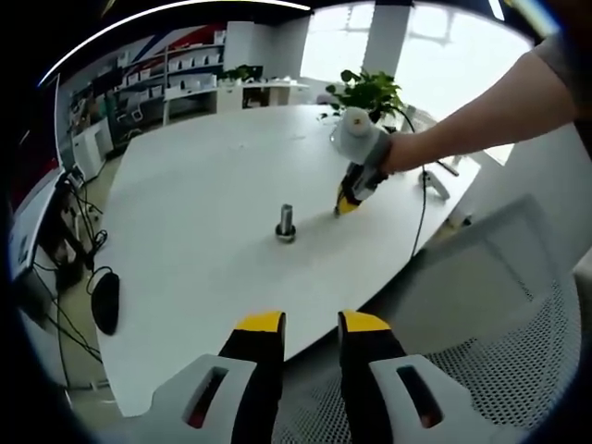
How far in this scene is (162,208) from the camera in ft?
1.12

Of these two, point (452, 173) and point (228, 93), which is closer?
point (452, 173)

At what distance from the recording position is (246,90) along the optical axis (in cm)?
283.6

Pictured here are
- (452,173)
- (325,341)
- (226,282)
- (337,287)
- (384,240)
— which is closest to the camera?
(325,341)

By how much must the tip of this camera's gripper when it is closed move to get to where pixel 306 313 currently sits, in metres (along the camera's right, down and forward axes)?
(-0.002, 0.069, 0.125)

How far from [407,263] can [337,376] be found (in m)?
0.24

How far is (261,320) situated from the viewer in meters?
0.09

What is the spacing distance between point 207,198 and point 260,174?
0.491 ft

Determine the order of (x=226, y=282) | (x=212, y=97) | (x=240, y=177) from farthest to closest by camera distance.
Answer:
1. (x=212, y=97)
2. (x=240, y=177)
3. (x=226, y=282)

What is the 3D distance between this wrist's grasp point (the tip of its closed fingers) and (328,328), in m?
0.15

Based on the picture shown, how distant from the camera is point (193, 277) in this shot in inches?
10.09

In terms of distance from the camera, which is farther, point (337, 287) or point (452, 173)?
point (452, 173)

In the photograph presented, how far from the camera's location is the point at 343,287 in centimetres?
28.6

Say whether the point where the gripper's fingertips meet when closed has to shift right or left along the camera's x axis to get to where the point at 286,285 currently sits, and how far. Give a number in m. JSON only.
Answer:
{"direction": "left", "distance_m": 0.032}

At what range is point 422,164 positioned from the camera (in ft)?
0.81

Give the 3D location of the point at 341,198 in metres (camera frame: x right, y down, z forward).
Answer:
(0.060, -0.051, 0.361)

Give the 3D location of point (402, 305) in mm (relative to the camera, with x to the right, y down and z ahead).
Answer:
(145, 124, 263)

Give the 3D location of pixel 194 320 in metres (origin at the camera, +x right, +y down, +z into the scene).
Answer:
(-0.157, 0.129, 0.211)

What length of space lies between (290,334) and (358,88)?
103.8 cm

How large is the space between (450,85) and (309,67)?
2783 millimetres

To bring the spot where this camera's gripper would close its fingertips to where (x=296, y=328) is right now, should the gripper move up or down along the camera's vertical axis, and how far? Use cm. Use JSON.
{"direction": "down", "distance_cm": 8.4}

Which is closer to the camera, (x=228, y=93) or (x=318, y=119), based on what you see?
(x=318, y=119)

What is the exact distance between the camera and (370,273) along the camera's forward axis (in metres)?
0.31

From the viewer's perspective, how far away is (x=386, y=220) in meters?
0.41

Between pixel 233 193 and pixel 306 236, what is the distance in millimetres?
194

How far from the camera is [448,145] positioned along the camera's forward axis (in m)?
0.21

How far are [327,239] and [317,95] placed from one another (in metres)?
3.90
